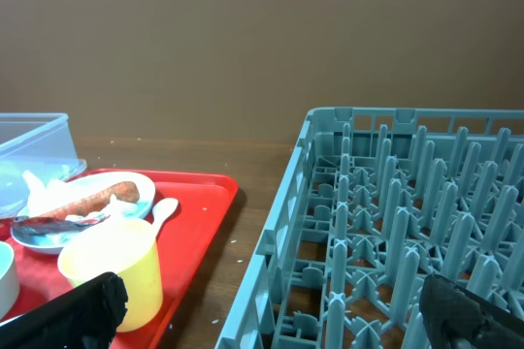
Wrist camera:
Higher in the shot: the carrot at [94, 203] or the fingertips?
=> The carrot at [94, 203] is higher in the shot.
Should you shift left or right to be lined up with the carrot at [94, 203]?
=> Going by the photo, left.
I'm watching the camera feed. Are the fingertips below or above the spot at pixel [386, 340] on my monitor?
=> In the shot, the fingertips are above the spot at pixel [386, 340].
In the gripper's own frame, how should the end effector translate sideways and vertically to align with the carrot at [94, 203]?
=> Go 241 millimetres to the left and 141 millimetres down.
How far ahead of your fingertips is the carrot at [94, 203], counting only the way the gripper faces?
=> Estimated 295 millimetres.
